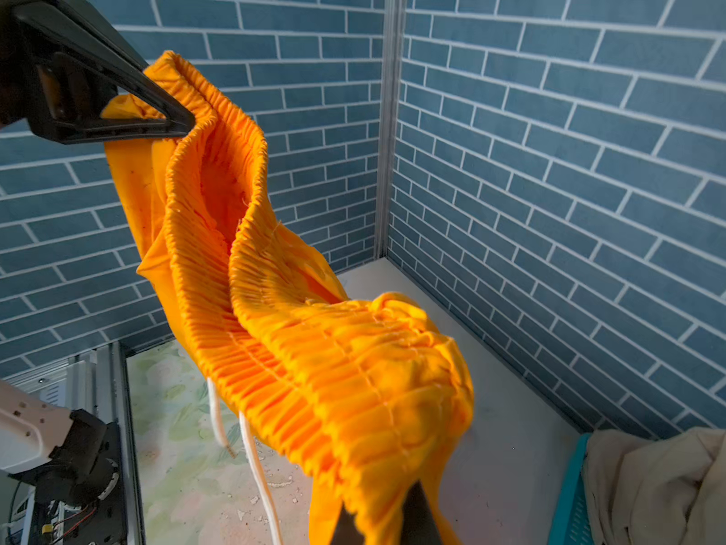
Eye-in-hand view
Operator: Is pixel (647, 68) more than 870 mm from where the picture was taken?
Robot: no
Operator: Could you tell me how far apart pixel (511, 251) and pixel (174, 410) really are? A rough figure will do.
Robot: It's about 737 mm.
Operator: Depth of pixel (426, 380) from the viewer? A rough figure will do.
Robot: Roughly 81 mm from the viewpoint.
